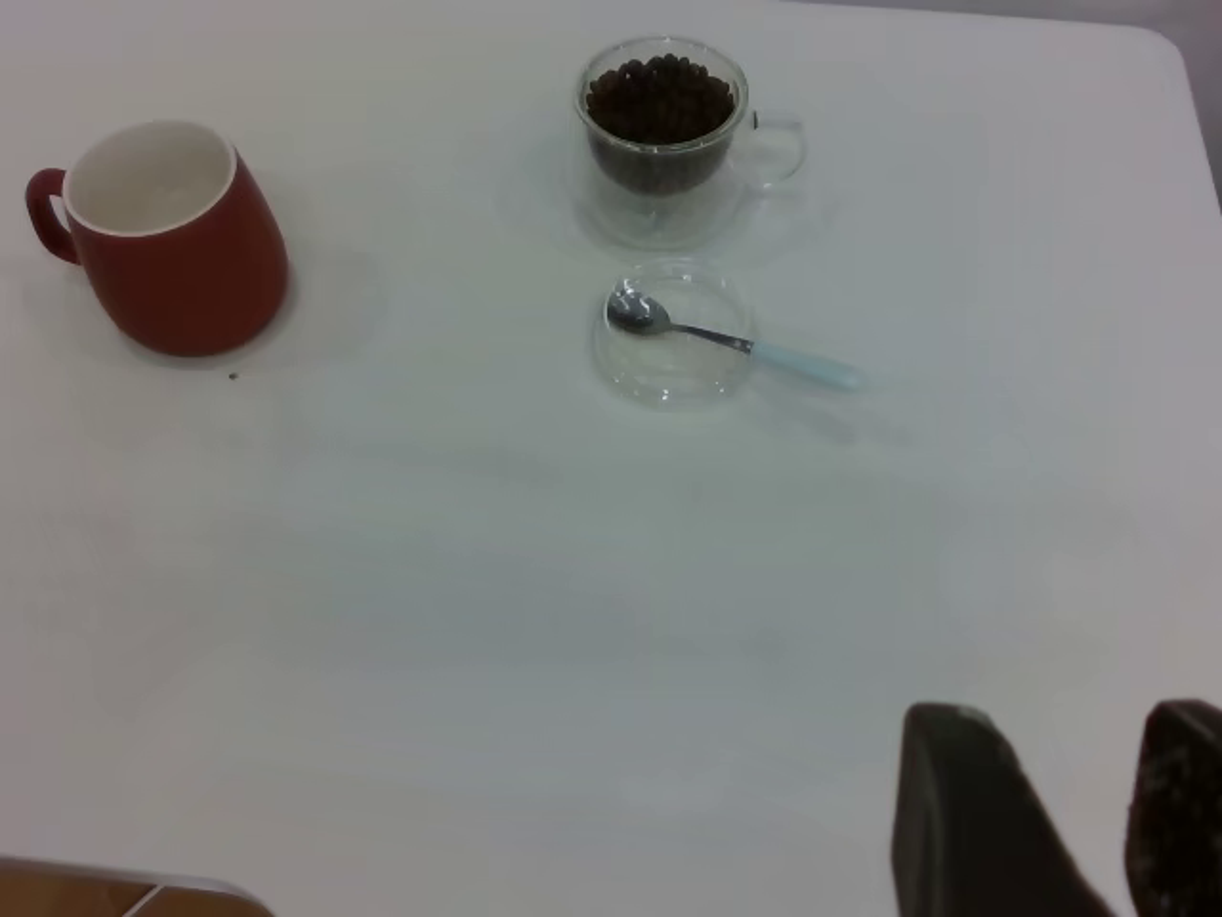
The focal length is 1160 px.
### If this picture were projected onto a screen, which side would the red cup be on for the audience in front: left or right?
left

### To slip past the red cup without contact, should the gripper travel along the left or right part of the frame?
right

